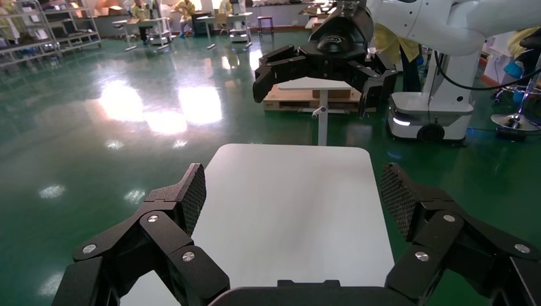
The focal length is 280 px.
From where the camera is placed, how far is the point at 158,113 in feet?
9.50

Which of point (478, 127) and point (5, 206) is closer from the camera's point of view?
point (5, 206)

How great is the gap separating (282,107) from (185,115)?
101.4 cm

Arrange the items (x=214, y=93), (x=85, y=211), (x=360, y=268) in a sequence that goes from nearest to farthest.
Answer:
(x=360, y=268)
(x=85, y=211)
(x=214, y=93)

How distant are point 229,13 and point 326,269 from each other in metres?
5.59

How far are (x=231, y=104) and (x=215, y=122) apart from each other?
0.43m

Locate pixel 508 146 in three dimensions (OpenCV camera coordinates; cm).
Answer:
(187.9, -8.0, 217.6)

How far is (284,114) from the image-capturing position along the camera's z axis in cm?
291.9

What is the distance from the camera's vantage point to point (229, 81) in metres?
3.73

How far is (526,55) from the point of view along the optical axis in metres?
2.47

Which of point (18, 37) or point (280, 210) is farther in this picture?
point (18, 37)

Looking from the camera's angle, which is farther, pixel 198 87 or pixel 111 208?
pixel 198 87

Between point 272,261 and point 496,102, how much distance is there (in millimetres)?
3377

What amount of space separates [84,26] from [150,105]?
3.89 metres

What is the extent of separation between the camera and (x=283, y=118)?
2.85 meters

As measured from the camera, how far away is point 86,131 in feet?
8.50

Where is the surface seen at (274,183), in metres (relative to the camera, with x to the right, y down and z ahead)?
(0.008, 0.082, 0.851)

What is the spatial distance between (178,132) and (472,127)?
264.0 centimetres

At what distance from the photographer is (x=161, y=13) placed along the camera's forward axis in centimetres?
525.7

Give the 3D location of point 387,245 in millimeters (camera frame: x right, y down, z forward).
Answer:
(282, 217, 671)

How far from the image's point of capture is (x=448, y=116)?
2067 millimetres

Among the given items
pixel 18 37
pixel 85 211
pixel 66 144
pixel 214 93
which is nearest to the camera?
pixel 85 211

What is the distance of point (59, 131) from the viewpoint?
2.60 m
